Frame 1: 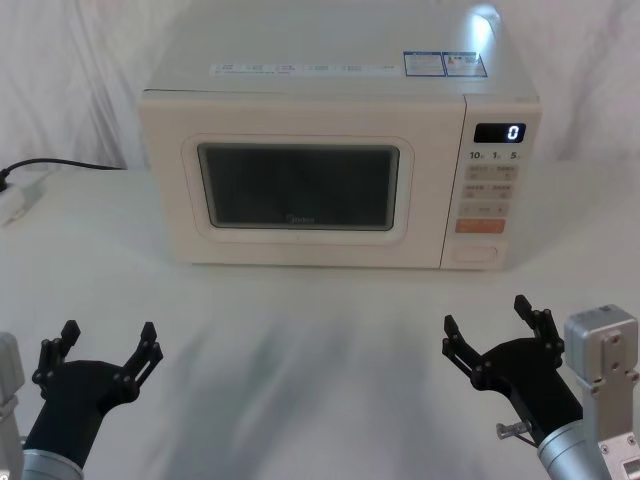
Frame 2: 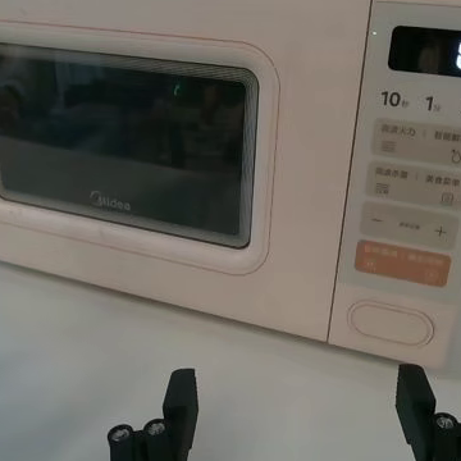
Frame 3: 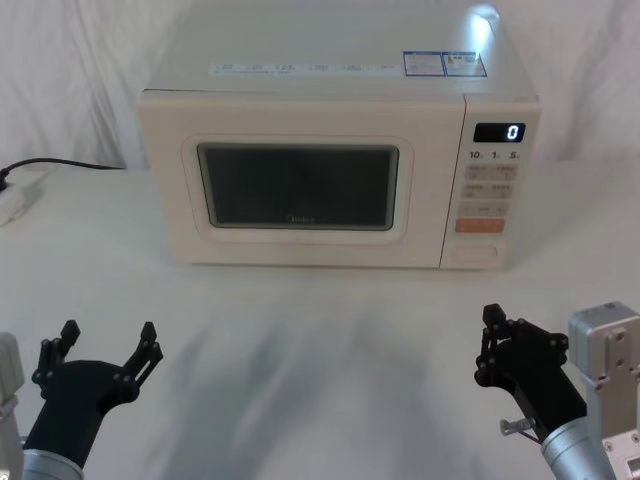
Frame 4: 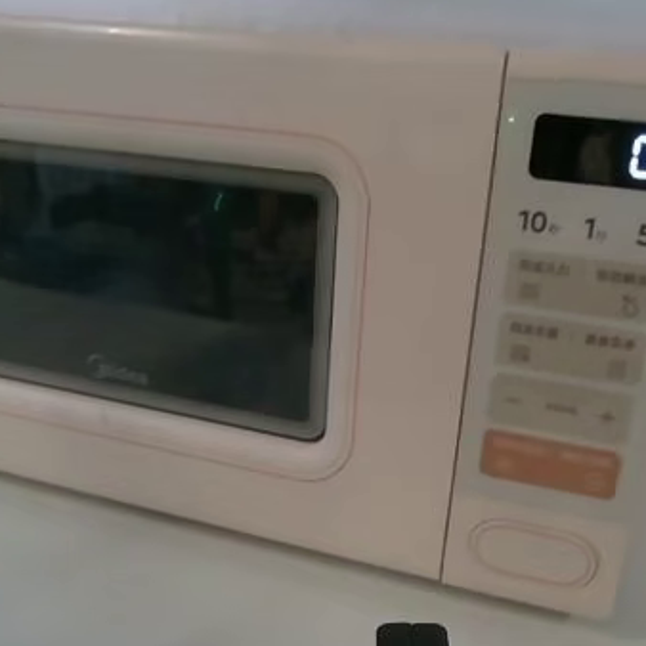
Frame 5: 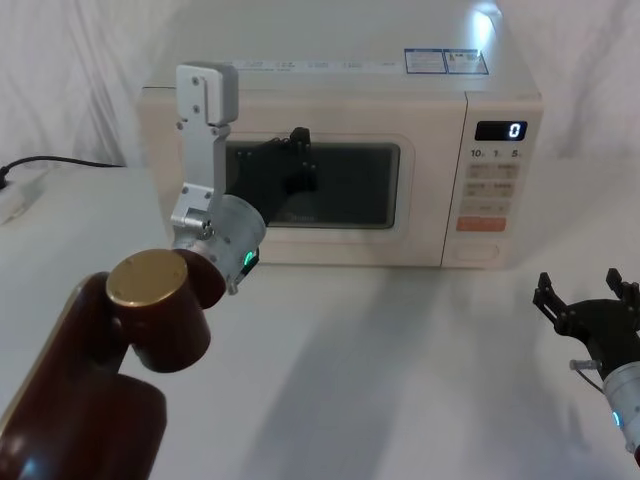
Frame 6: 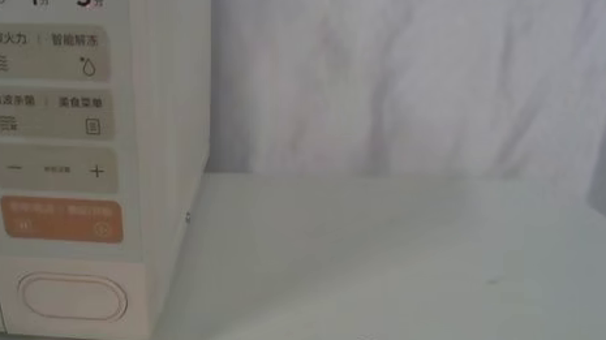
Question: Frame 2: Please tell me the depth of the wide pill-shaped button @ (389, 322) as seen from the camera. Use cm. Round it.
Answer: 34 centimeters.

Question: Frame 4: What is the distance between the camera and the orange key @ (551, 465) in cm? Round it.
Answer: 33 centimeters.

